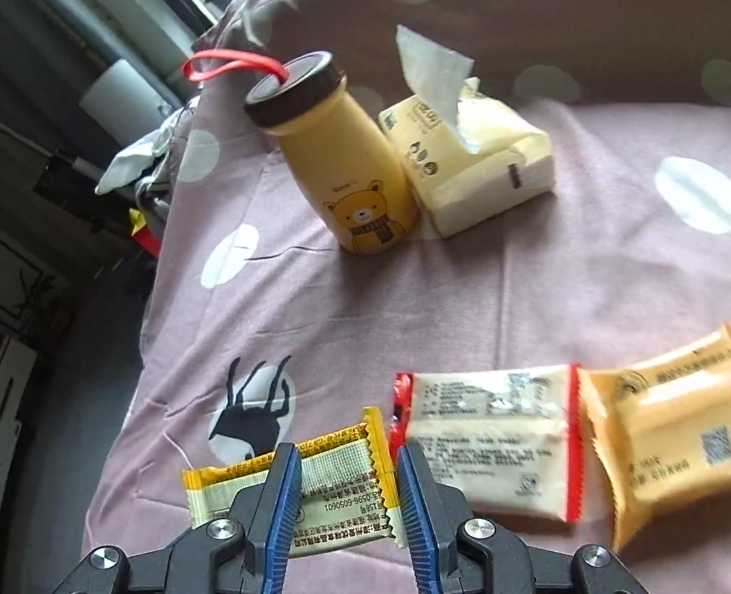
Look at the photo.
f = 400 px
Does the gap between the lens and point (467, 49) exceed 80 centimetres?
no
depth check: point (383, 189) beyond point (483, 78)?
no
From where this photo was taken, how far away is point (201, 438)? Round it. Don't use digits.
twenty-five centimetres
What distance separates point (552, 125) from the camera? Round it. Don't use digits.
twenty-seven centimetres
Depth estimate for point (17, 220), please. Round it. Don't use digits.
one hundred thirty-nine centimetres
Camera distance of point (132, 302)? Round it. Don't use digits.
one hundred thirty-nine centimetres
